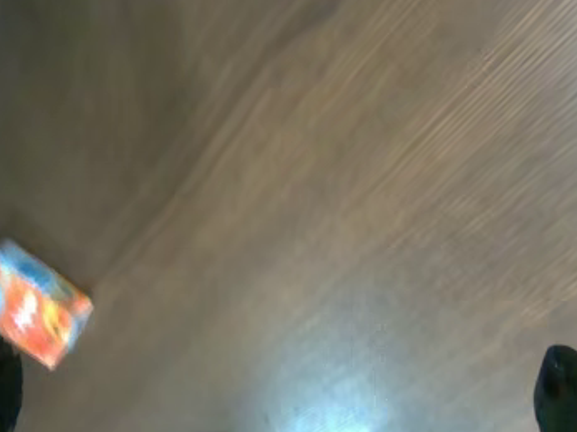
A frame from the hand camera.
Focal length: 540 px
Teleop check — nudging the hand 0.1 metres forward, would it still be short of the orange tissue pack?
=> Yes.
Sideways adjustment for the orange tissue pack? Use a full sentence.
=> Seen from the wrist camera, the orange tissue pack is offset from the fingertips by 0.180 metres to the left.
